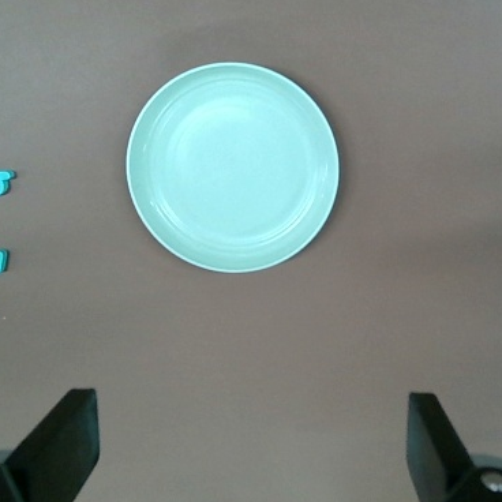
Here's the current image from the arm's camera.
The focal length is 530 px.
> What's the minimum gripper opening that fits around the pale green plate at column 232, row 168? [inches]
7.9 inches
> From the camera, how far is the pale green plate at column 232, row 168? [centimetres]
51.4 centimetres
